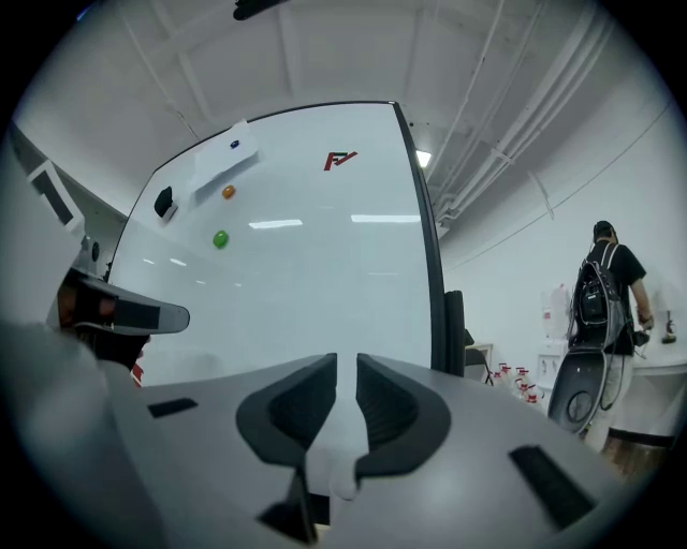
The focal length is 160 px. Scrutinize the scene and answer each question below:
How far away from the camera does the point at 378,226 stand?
8.88 inches

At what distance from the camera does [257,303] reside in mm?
208

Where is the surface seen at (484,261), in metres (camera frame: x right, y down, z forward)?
(2.231, -0.223, 2.161)

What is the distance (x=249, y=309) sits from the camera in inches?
8.14

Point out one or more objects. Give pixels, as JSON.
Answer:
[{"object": "backpack", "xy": [607, 290]}, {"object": "whiteboard marker", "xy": [342, 445]}]

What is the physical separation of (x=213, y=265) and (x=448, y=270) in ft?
12.332

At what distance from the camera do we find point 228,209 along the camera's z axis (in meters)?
0.266

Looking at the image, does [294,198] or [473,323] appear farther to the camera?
[473,323]

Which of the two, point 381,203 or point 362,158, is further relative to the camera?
point 362,158

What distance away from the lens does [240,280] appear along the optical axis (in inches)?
8.69

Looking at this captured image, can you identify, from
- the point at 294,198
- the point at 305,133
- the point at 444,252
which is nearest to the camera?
the point at 294,198

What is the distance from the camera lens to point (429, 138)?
1948mm

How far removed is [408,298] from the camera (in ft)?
0.637

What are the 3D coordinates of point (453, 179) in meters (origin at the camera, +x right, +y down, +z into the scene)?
(1.814, -1.622, 2.234)

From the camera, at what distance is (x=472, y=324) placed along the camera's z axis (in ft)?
7.386

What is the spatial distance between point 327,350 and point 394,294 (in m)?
0.106

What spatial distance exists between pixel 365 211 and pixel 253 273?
0.191m

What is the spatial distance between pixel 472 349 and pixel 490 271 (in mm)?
1264
